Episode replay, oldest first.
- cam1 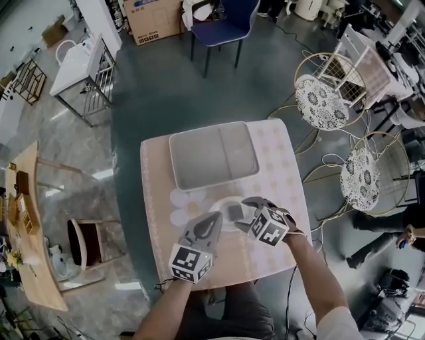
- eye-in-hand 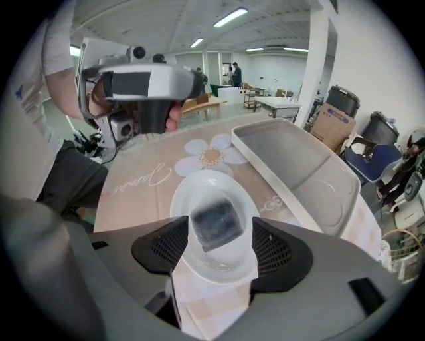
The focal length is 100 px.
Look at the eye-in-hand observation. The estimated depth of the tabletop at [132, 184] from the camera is 0.21 m.
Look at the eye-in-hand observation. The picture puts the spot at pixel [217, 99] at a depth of 1.28 m.
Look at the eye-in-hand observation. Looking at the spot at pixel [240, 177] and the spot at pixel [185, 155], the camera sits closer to the spot at pixel [240, 177].
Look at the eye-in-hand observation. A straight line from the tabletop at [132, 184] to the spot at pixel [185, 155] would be 0.15 m long.
